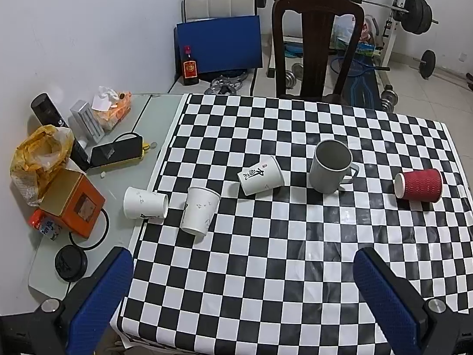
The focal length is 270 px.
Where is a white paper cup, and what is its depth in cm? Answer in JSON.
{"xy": [201, 200], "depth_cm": 52.6}
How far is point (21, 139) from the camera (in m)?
0.47
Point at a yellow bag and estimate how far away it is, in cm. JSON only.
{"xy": [42, 155], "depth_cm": 46.7}
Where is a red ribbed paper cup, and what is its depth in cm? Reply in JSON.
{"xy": [422, 184], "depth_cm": 51.6}
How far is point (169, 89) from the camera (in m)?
1.31
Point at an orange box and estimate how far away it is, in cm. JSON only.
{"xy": [73, 202], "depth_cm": 48.7}
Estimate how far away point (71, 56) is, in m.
0.58
